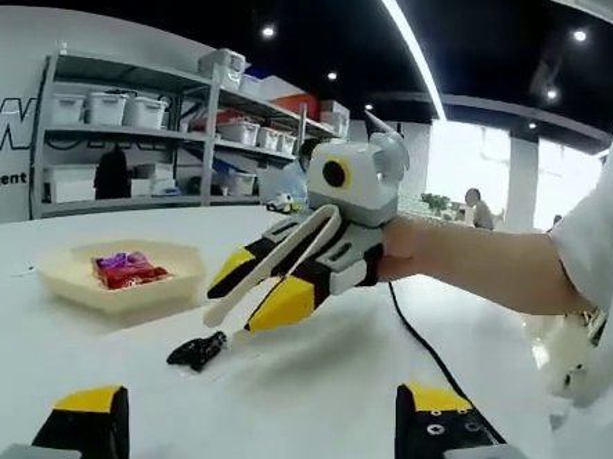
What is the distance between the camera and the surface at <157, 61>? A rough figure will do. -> Measured from the camera, the surface at <157, 61> is 96 inches away.
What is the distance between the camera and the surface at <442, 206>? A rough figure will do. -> Measured from the camera, the surface at <442, 206> is 143 inches away.
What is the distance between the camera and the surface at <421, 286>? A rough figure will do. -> Measured from the camera, the surface at <421, 286> is 18 inches away.
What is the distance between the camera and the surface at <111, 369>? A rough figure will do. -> Measured from the camera, the surface at <111, 369> is 6 inches away.
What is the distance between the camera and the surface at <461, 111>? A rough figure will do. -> Measured from the camera, the surface at <461, 111> is 182 inches away.
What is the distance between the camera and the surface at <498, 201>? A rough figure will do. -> Measured from the camera, the surface at <498, 201> is 176 inches away.
